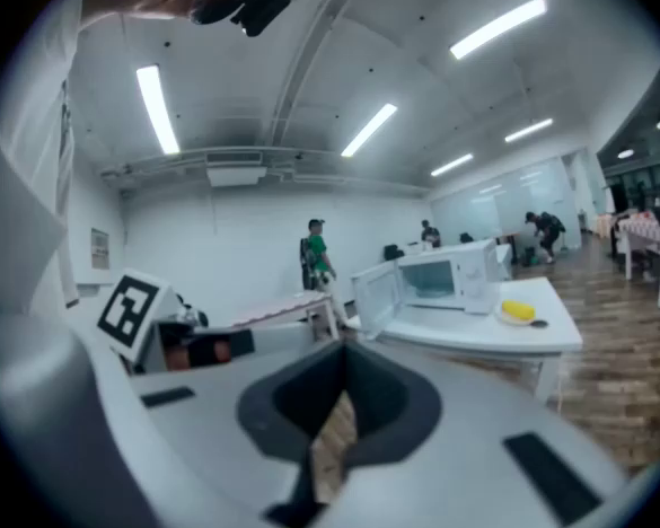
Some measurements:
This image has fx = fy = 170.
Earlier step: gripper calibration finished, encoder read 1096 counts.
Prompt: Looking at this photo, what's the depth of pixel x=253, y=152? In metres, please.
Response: 2.35

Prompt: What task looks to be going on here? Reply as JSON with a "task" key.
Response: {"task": "putting the yellow item on the plate into the open microwave, or taking it out"}

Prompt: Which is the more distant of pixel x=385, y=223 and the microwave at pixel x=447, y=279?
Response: pixel x=385, y=223

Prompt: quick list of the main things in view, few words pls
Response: gripper, tables, people, ceiling lights, kitchen appliance, plate, fiducial marker

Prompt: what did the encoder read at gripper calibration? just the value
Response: 1096 counts

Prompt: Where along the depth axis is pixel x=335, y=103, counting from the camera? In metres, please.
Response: 2.24

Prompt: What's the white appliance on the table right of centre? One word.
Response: microwave

